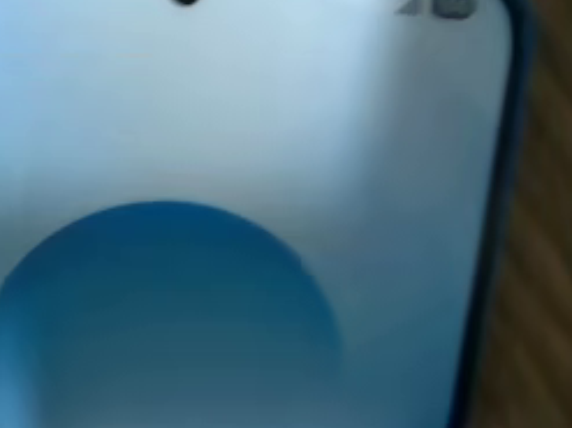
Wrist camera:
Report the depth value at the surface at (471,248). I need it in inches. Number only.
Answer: 3.8
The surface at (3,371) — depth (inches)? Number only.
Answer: 3.4
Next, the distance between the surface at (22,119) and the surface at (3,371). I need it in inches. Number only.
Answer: 1.2
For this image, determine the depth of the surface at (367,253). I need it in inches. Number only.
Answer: 3.6
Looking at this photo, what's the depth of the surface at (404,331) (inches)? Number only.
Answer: 3.8
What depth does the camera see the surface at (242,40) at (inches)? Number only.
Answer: 3.3
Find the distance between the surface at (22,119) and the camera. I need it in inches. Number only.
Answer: 3.1
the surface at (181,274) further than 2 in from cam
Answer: yes
